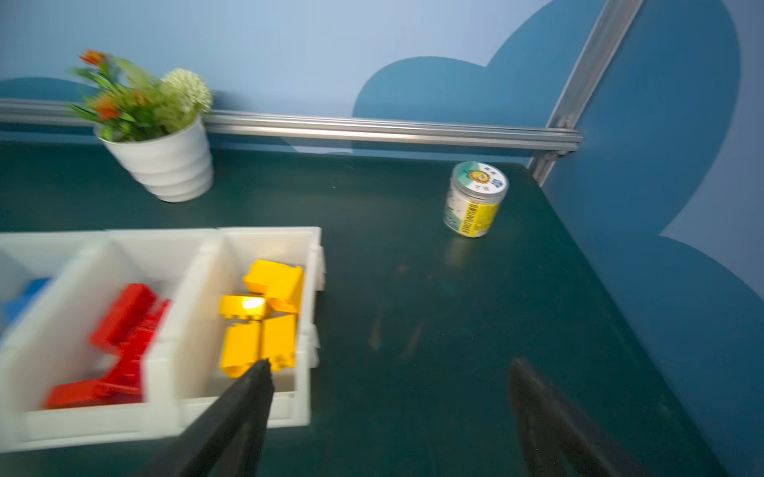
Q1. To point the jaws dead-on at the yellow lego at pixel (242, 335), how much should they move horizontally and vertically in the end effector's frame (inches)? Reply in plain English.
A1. Go 5.7 inches left and 5.5 inches down.

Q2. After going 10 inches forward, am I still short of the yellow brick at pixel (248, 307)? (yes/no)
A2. No.

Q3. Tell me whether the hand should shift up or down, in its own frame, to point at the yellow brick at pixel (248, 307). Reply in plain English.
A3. Move the gripper down.

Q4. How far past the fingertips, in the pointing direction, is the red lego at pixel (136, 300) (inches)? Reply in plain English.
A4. Roughly 6.8 inches ahead of the tips.

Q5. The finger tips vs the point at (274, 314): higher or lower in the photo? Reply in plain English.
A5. In the photo, the finger tips appear lower than the point at (274, 314).

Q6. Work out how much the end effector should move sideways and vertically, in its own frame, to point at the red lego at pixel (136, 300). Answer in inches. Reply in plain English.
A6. Move the gripper 10.9 inches left and 4.9 inches down.

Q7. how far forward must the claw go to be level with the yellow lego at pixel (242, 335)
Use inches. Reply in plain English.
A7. About 5.5 inches.

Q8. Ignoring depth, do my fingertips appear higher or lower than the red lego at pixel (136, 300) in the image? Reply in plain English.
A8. In the image, the fingertips appear lower than the red lego at pixel (136, 300).

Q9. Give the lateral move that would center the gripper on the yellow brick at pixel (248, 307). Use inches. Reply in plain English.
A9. That's 5.9 inches left.

